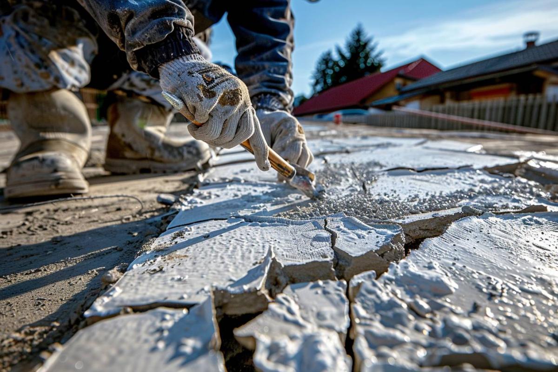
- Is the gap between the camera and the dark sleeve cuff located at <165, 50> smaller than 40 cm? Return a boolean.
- false
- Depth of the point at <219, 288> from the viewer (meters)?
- about 0.429 m
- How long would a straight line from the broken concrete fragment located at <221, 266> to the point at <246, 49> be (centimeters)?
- about 60.0 cm
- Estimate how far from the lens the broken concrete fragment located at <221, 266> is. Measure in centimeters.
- about 47.6 cm
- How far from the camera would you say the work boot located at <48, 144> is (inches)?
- about 39.0 in
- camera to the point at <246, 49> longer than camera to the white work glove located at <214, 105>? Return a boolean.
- true
